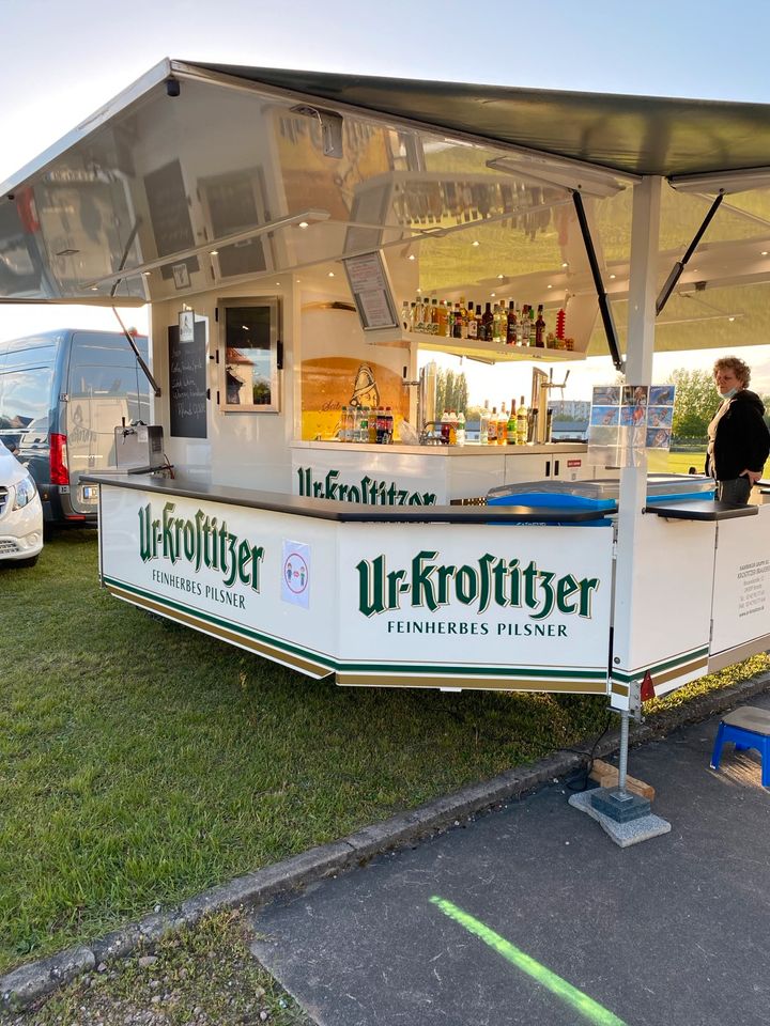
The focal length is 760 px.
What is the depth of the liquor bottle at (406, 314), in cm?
539.8
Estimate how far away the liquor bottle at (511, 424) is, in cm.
576.6
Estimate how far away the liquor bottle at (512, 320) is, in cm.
636.3
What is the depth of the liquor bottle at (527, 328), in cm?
655.3
